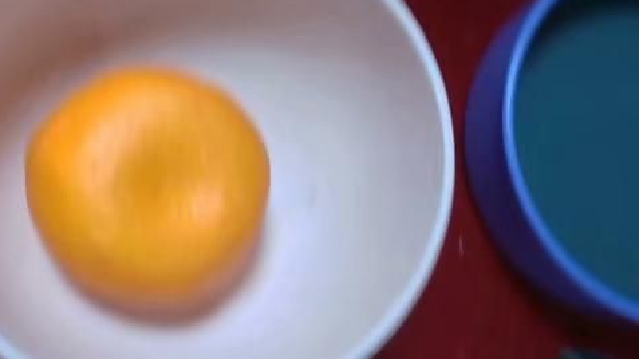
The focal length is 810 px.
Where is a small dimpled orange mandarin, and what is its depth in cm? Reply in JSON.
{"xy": [149, 166], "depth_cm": 22.8}
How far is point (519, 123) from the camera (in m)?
0.308
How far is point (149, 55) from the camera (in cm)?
27.5
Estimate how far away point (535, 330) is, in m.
0.304
